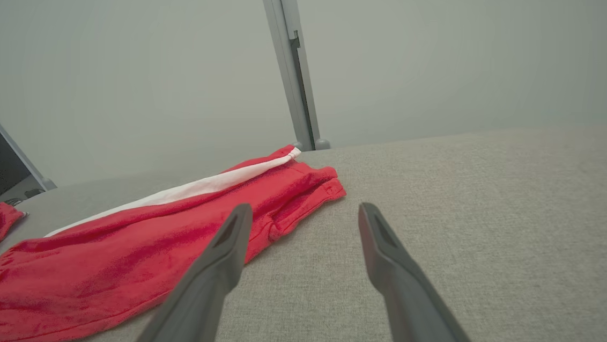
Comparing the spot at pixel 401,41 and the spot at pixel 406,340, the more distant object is the spot at pixel 401,41.
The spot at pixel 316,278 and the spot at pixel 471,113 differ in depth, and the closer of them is the spot at pixel 316,278.
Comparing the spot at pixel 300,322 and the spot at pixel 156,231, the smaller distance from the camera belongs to the spot at pixel 300,322.
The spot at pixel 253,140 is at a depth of 752 millimetres.
